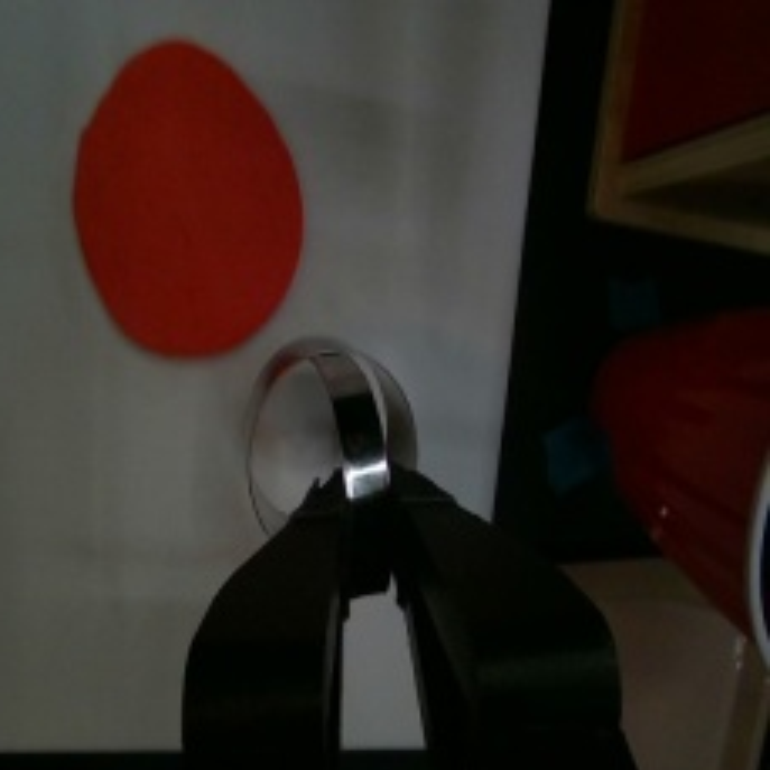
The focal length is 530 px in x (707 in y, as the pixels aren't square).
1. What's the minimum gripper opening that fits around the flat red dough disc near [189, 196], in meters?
0.092 meters.
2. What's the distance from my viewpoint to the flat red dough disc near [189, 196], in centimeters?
22.0 centimeters.
